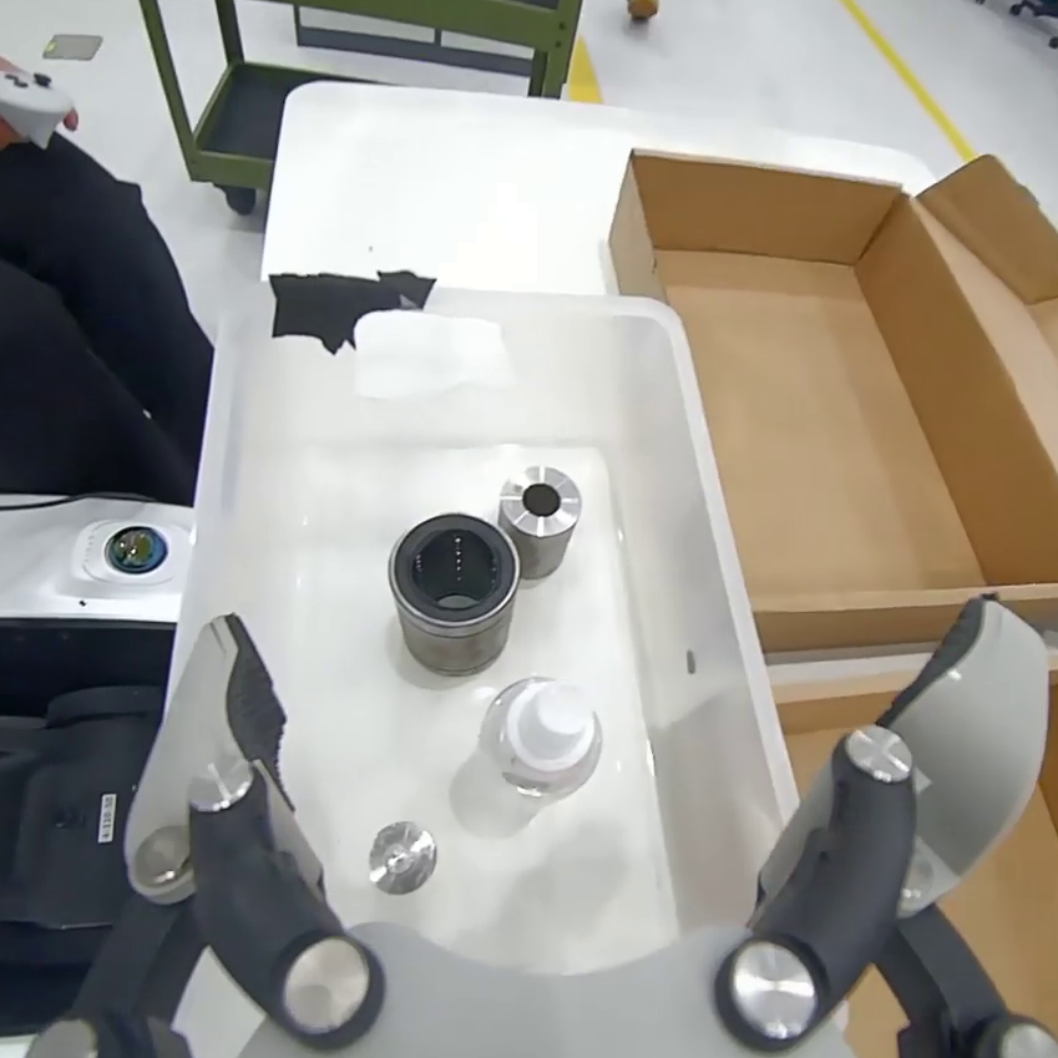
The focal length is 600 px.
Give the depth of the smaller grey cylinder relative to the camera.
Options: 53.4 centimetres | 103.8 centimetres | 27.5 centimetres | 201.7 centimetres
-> 27.5 centimetres
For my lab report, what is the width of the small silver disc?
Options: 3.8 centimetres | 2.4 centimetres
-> 2.4 centimetres
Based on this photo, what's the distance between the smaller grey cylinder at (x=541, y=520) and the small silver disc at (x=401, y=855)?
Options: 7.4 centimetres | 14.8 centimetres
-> 14.8 centimetres
